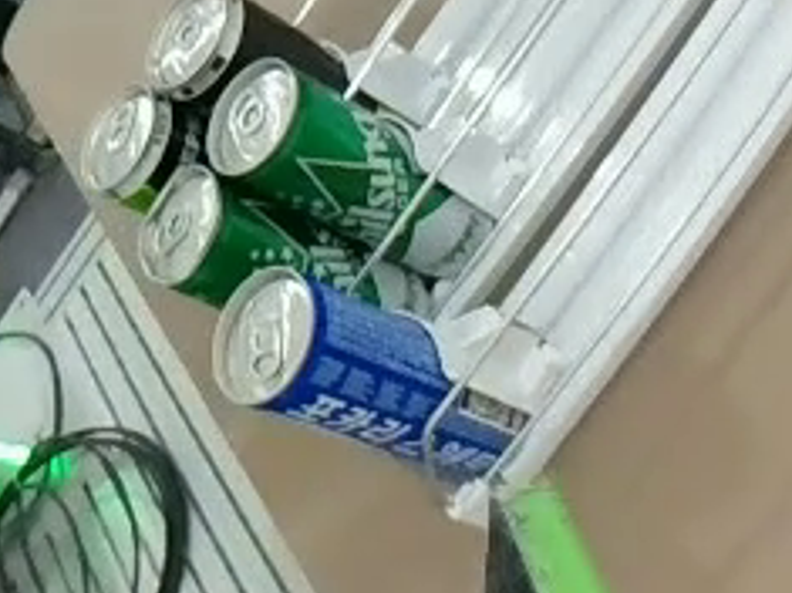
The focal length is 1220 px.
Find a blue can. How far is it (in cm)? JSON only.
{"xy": [342, 365], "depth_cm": 42.7}
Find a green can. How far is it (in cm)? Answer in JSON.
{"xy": [294, 146], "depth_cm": 47.5}
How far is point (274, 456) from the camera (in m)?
0.621
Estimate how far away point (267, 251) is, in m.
0.495
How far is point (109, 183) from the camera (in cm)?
54.8
